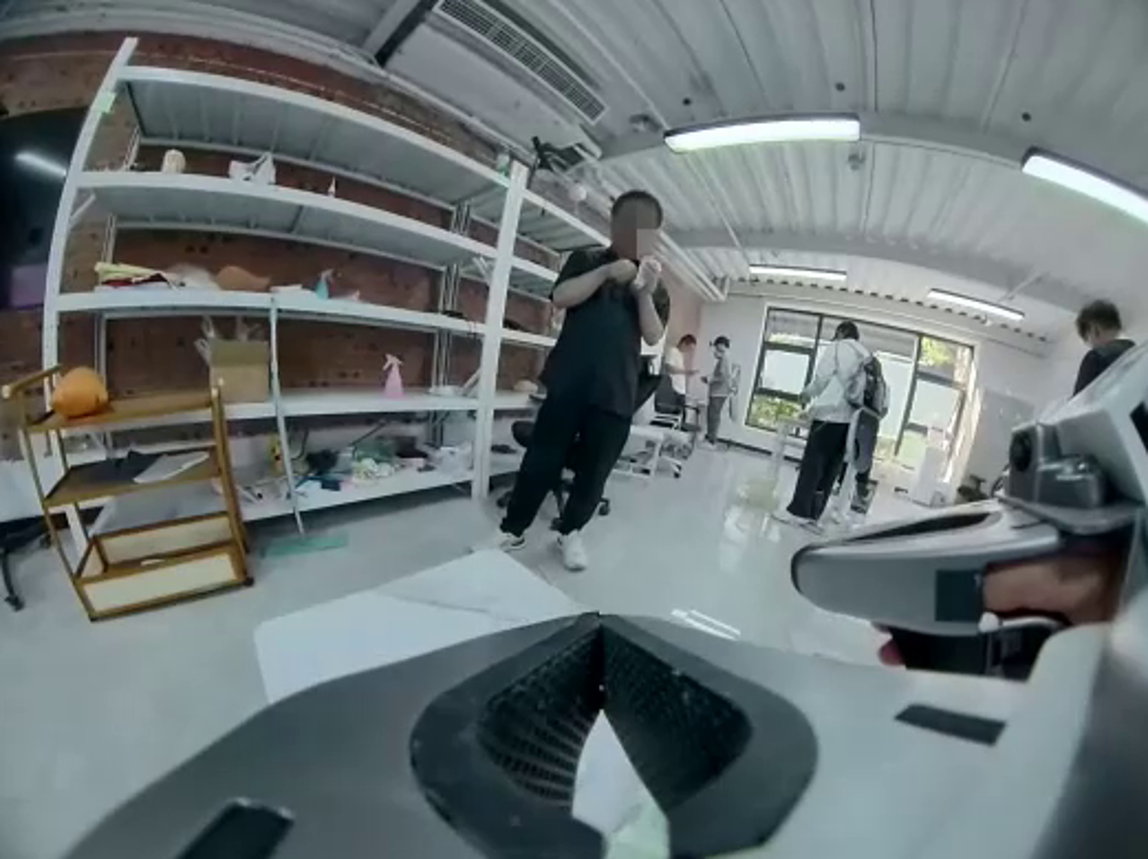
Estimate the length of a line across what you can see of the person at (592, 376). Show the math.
Actual span ~ 38.2 cm
Edges: (544, 366), (639, 386)
Span in pixels = sqrt((639 - 544)**2 + (386 - 366)**2) = 97 px
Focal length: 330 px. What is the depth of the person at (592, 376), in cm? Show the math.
Distance = focal length * actual span / span in pixels = 330 * 38.2 / 97 = 130.0 cm
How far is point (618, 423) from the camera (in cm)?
129.7
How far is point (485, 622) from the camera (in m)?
0.505
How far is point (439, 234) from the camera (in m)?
1.322
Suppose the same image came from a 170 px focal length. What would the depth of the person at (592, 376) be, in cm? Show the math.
Distance = focal length * actual span / span in pixels = 170 * 38.2 / 97 = 66.9 cm
